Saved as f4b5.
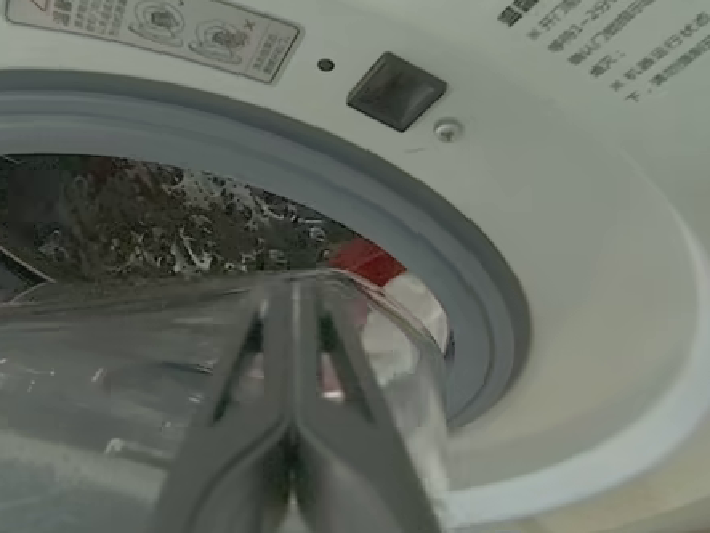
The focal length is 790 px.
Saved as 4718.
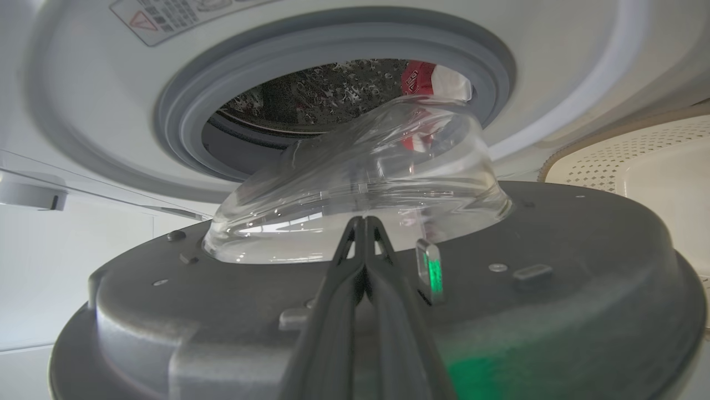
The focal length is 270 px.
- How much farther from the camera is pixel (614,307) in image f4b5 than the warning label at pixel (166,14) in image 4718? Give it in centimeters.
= 17.2
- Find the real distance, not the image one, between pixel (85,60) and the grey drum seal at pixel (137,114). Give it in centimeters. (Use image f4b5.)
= 2.1
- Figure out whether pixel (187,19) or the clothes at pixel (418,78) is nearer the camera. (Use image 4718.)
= pixel (187,19)
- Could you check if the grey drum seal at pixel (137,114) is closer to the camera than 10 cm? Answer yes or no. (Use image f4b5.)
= no
